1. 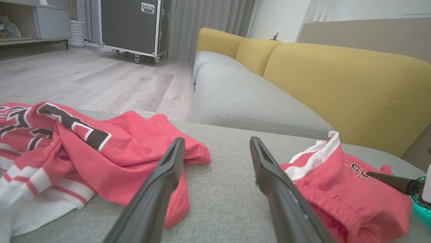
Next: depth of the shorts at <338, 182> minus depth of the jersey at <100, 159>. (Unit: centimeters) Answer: 5.6 cm
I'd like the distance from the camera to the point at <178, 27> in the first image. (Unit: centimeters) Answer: 319.0 cm
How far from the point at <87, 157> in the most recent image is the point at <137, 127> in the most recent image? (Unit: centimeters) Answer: 11.5 cm
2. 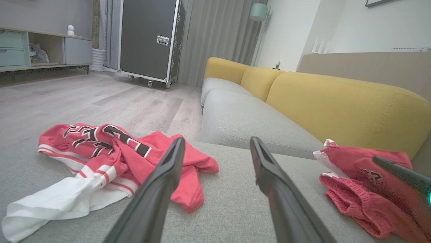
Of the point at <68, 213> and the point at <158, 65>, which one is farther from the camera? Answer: The point at <158, 65>
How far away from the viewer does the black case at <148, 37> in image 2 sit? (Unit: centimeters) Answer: 230.9 cm
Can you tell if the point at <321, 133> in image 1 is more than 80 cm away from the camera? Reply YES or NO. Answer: NO
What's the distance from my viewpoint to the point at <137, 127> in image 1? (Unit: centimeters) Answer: 26.4 cm
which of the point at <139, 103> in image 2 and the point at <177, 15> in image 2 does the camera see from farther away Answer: The point at <177, 15> in image 2
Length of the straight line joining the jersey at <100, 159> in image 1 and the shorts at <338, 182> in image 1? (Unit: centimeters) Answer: 28.0 cm
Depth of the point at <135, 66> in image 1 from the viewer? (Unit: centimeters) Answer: 217.6 cm
